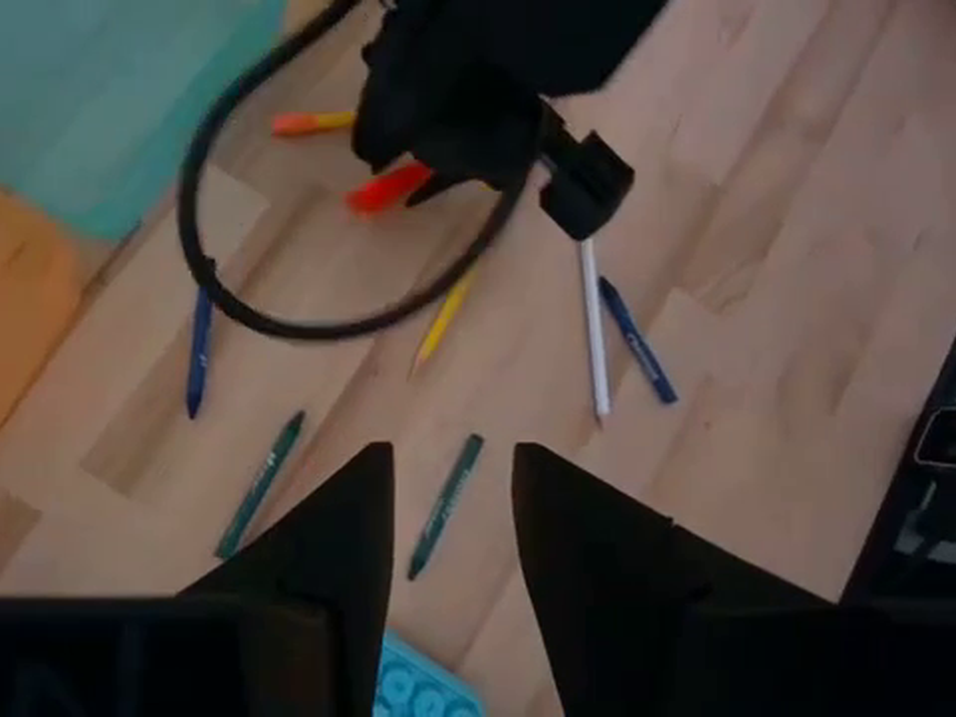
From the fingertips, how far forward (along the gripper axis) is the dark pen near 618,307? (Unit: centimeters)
Looks like 28.8cm.
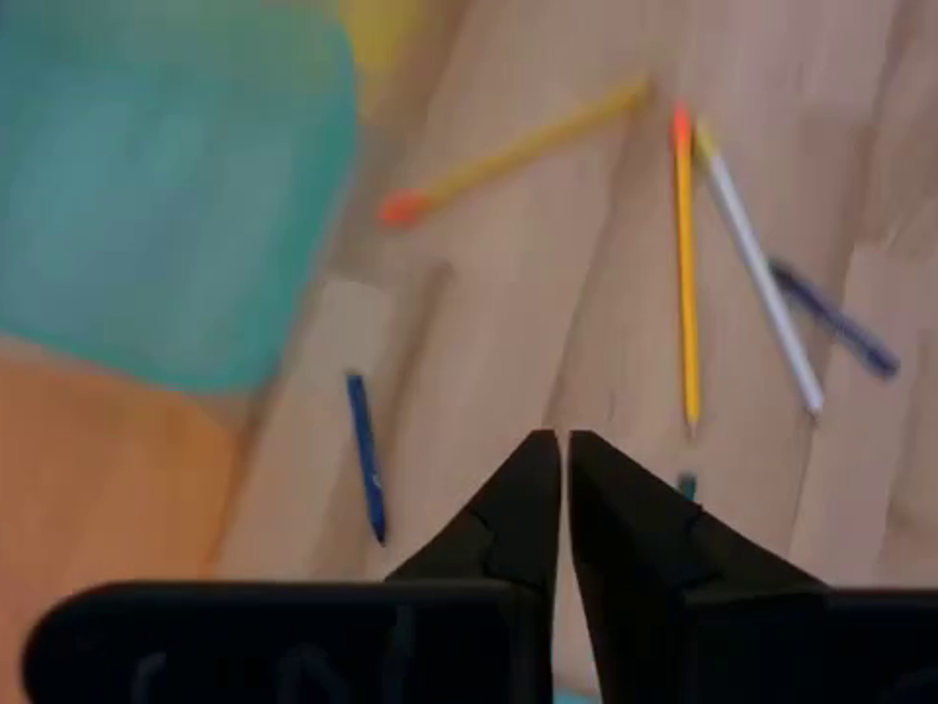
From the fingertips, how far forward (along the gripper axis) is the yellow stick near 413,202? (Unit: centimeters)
Looks like 25.7cm.
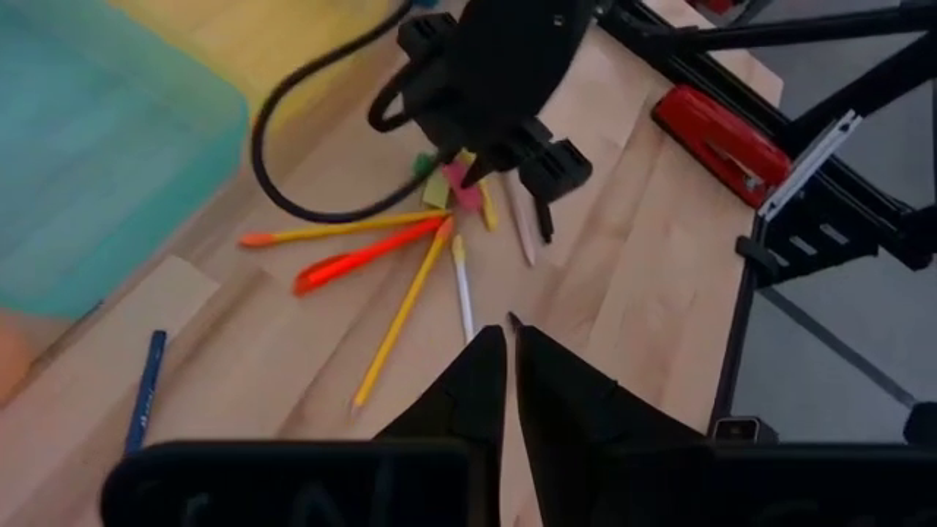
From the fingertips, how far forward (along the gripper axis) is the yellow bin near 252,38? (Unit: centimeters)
Looks like 36.8cm.
